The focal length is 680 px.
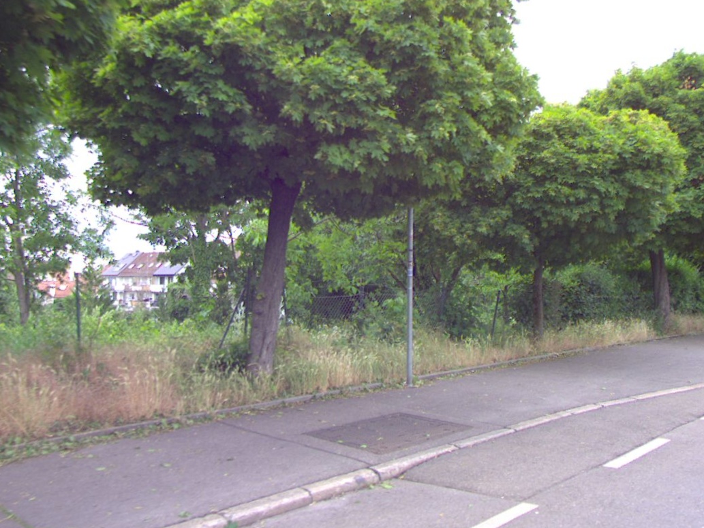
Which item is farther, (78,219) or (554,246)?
(78,219)

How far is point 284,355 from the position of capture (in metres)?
9.75

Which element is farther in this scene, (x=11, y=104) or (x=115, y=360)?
(x=115, y=360)

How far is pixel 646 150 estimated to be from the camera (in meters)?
12.2

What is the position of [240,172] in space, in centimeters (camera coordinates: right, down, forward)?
(-124, -97, 736)

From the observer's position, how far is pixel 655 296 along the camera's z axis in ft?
70.2

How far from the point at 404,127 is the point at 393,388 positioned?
384 centimetres

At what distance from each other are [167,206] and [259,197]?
1370 millimetres

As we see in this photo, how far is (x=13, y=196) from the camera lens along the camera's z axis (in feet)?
62.3

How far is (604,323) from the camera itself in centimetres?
1629

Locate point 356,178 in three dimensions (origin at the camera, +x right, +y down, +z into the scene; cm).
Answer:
(2, -85, 708)

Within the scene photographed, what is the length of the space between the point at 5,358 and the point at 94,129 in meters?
2.55

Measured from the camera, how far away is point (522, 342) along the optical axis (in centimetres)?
1378

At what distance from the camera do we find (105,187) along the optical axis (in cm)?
878

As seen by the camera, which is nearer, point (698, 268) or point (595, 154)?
point (595, 154)

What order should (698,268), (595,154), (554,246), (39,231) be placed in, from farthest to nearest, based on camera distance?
(698,268), (39,231), (554,246), (595,154)

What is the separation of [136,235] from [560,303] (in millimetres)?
16853

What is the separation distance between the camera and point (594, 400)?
910 cm

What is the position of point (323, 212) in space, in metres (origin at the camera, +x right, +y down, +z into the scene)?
(-0.39, -0.64, 8.88)

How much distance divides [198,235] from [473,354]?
42.4 ft

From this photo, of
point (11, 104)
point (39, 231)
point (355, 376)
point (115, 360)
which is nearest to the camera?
point (11, 104)

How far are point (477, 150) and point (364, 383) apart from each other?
138 inches

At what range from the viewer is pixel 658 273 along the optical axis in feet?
70.3
